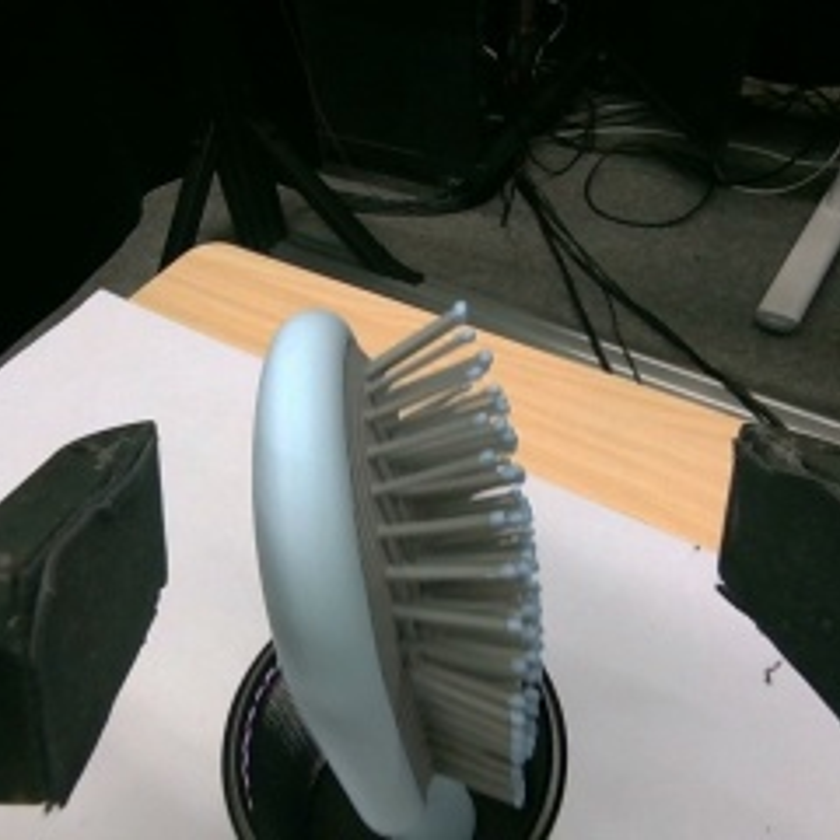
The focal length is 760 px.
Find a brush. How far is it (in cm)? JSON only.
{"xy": [390, 502], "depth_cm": 10.7}
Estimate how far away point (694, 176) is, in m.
1.599
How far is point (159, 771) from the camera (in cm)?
29.5
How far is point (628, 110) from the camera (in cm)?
178.9
